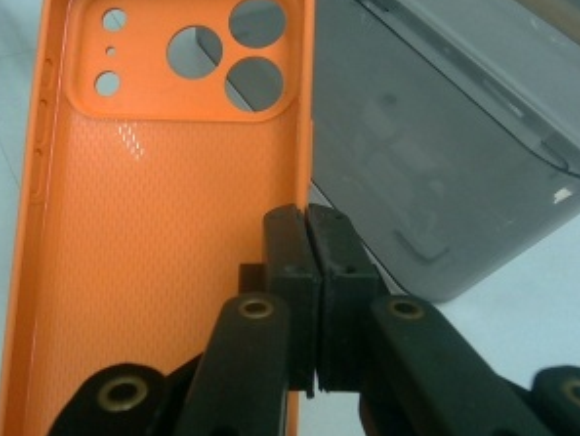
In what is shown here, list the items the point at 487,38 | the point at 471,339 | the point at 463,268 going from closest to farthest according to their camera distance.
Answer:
the point at 463,268 → the point at 471,339 → the point at 487,38

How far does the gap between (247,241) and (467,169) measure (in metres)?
0.073

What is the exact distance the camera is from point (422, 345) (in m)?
0.064

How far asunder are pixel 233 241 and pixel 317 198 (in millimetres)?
112

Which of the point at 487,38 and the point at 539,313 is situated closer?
the point at 539,313

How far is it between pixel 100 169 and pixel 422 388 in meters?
0.102

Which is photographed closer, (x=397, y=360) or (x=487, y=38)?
(x=397, y=360)

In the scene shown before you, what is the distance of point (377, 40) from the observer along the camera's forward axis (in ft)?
0.468

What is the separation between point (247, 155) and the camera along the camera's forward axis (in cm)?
12.1

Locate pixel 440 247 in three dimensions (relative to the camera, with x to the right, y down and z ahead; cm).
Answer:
(5.8, 1.1, 16.9)

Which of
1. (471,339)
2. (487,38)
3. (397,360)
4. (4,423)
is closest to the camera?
(397,360)

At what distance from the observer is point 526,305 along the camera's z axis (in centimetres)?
21.0

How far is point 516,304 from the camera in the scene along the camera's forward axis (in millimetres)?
209

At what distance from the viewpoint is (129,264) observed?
117mm

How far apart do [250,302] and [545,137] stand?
10.61 inches

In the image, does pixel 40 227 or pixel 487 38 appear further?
pixel 487 38

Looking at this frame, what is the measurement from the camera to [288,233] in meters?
0.094

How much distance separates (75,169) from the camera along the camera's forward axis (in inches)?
4.68

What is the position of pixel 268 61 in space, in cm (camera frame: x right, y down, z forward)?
(-0.7, -4.7, 12.9)

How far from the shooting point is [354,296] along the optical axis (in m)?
0.077

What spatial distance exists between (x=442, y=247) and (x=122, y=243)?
118 millimetres

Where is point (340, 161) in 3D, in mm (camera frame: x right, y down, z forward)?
(23, -26, 199)

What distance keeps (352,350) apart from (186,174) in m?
0.068
